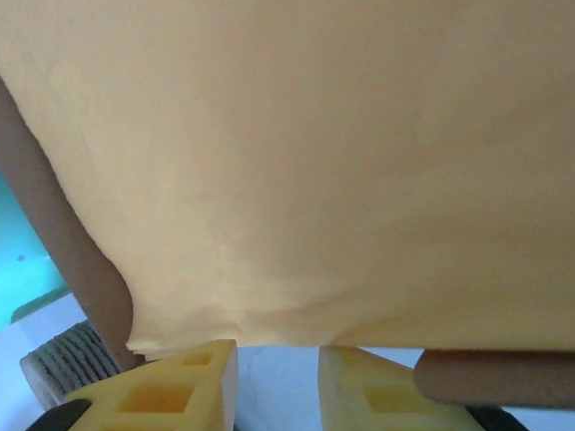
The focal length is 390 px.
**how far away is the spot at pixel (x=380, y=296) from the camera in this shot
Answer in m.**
0.083 m

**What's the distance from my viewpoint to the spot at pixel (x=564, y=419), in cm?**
10.9 cm

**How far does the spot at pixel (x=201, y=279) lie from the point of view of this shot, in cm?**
12.9 cm

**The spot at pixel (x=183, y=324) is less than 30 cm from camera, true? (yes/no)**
yes

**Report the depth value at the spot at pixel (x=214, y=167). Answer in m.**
0.102 m

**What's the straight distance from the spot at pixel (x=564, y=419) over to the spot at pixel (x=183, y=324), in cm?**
12.3 cm

